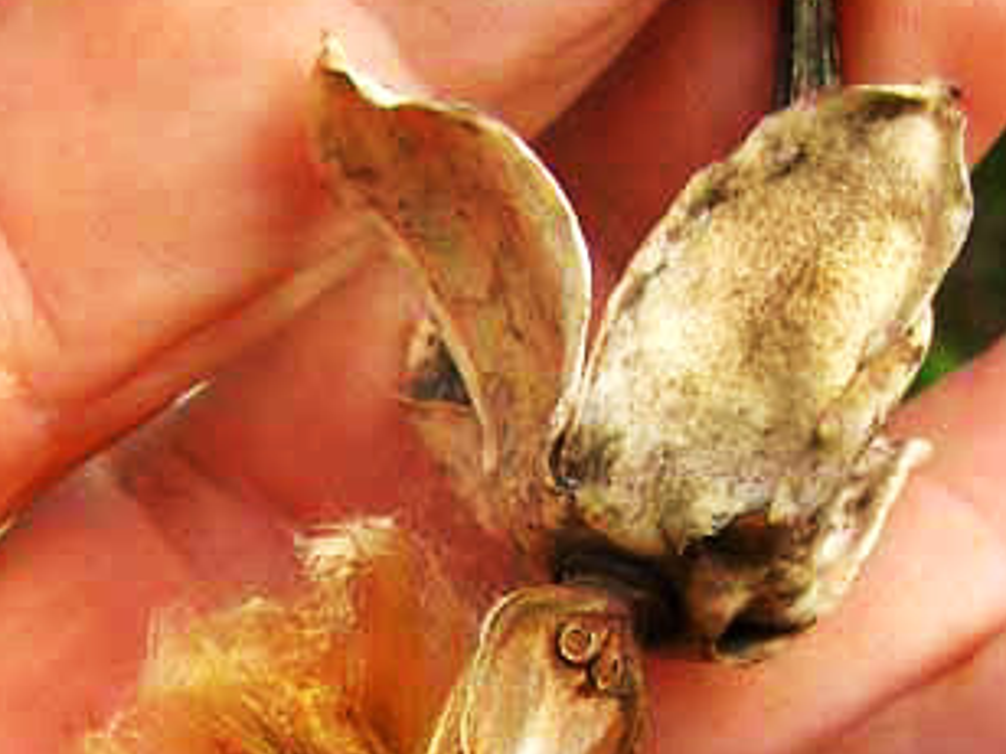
**Distance of the point at [338, 660] relative to the seed pod at [681, 341] (centimeters)? Just the number.**
2.4

**What's the distance to the seed pod at [681, 341] from the camera position (centimeters)? Just the number.**
15.6

**So how far away from us is the point at [746, 187] in this picture (centimeters)? Just the number.**
15.9

